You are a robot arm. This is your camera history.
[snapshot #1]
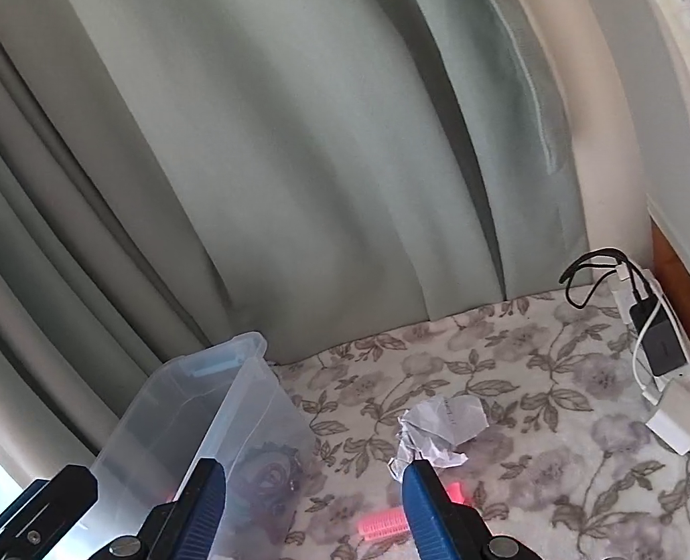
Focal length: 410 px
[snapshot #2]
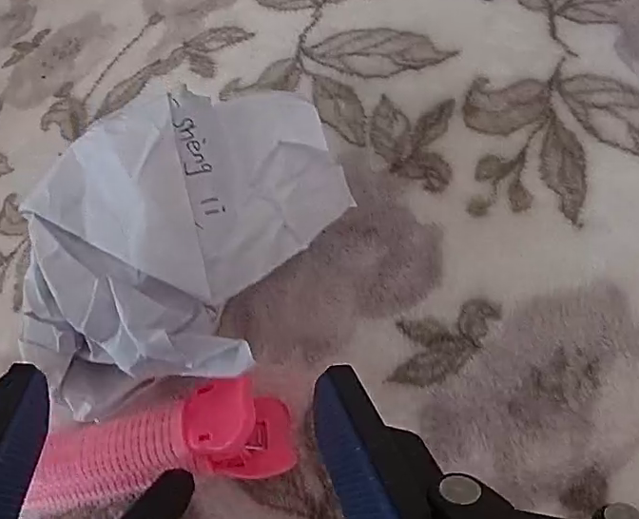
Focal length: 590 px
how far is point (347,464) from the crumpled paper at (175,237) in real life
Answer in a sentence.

The real-world distance between the crumpled paper at (175,237) and point (347,464) is approximately 6.2 centimeters.

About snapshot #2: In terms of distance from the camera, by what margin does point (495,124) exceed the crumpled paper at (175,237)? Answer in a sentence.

Measured from the camera, point (495,124) sits behind the crumpled paper at (175,237) by 5.8 centimeters.

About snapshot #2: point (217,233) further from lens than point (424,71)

no

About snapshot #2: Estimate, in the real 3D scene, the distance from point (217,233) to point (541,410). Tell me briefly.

The distance separating point (217,233) and point (541,410) is roughly 10.0 centimeters.

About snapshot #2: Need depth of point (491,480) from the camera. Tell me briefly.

The image puts point (491,480) at a depth of 14.7 centimeters.

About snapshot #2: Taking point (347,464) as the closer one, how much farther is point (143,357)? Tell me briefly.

The extra depth of point (143,357) over point (347,464) is 2.4 centimeters.

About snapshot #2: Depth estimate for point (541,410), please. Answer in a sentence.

The distance between the camera and point (541,410) comes out to 15.0 centimeters.

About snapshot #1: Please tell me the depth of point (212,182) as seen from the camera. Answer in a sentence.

From where the picture was taken, point (212,182) is about 47.4 centimeters away.

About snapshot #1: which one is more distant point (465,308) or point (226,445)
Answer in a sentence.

Between point (465,308) and point (226,445), the more distant from the lens is point (465,308).

